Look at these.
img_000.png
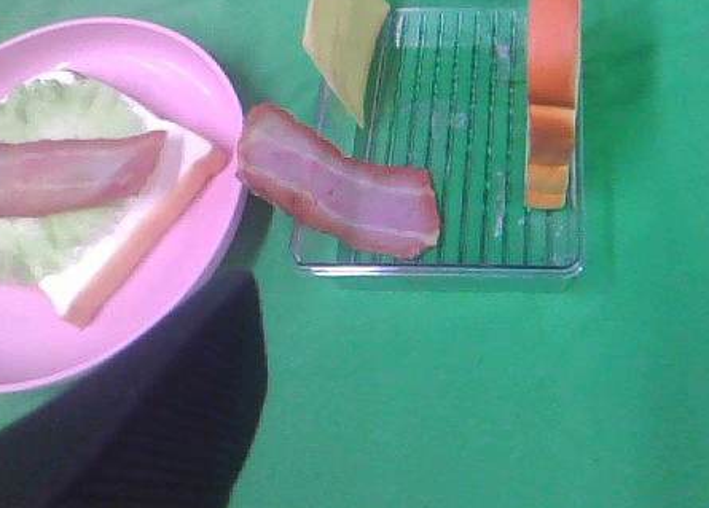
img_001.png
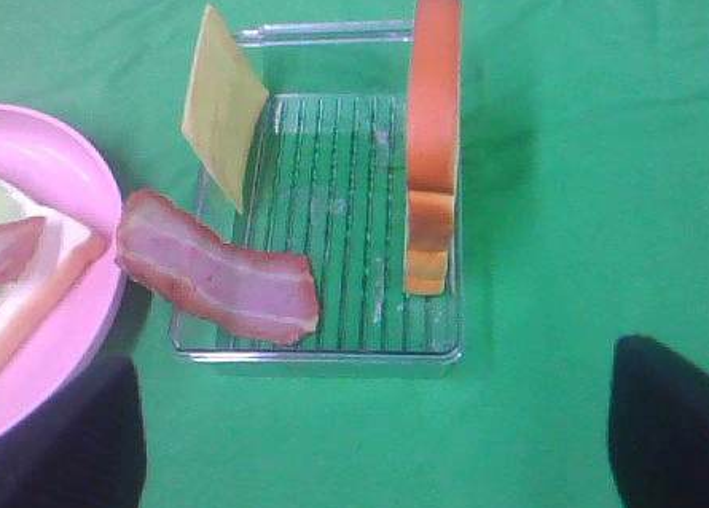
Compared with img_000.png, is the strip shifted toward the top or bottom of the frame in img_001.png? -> Bottom
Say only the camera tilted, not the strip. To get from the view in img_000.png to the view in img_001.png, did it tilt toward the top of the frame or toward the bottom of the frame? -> Toward the top of the frame
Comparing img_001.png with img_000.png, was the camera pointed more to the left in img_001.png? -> No
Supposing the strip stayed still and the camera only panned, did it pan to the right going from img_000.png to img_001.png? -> Yes
